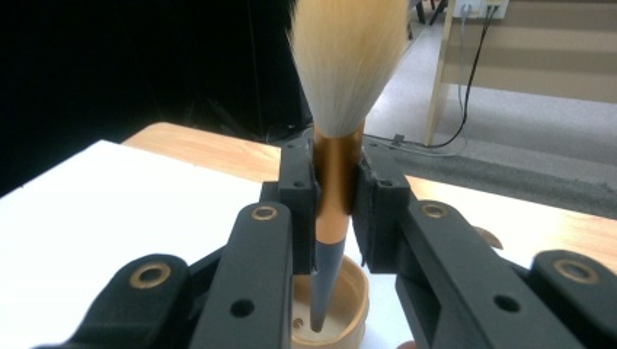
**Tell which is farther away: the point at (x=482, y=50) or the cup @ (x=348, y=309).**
My answer is the point at (x=482, y=50).

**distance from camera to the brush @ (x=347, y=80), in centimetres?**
Roughly 7.7 centimetres.

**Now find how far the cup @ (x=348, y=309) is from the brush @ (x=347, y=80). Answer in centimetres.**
The distance is about 17.9 centimetres.

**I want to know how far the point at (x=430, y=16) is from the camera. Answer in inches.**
Around 134.7 inches.

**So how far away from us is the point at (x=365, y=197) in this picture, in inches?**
Maybe 3.4 inches.

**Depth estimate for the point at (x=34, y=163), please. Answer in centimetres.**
Its depth is about 98.2 centimetres.

